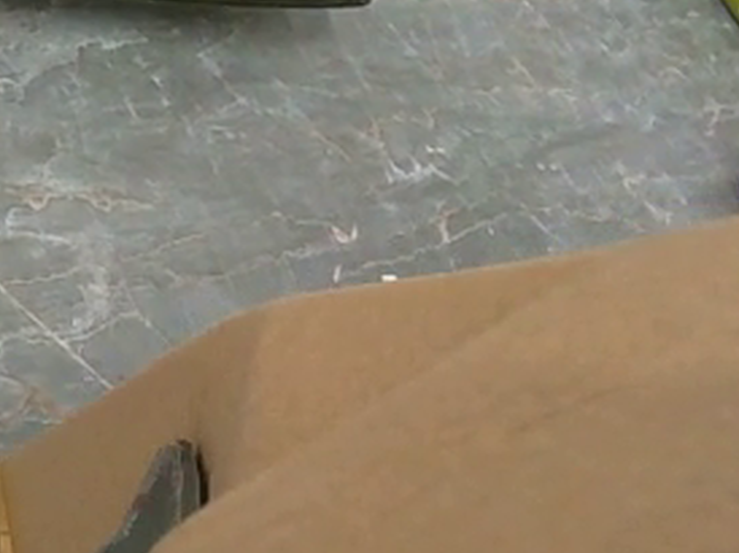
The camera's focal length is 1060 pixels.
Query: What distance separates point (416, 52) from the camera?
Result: 47.9 centimeters
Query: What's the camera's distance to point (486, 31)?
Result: 51.5 centimeters
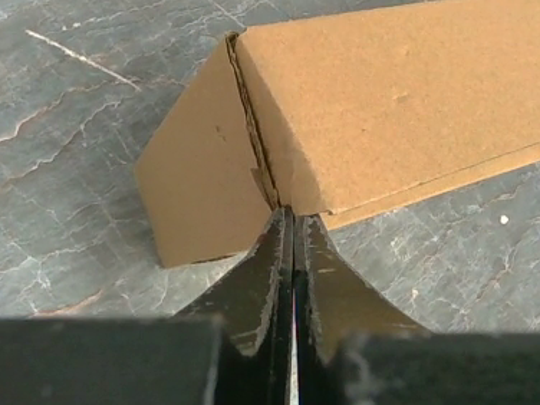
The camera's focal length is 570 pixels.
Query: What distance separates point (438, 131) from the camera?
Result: 15.4 centimeters
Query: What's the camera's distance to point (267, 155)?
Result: 15.7 centimeters
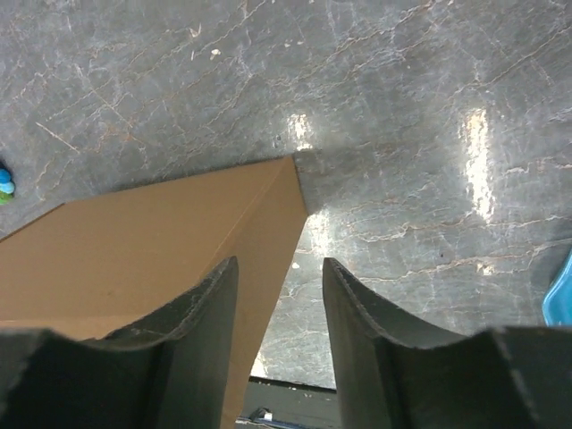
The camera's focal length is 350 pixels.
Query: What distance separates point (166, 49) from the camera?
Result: 30.8 centimeters
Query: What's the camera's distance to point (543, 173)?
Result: 23.8 centimeters
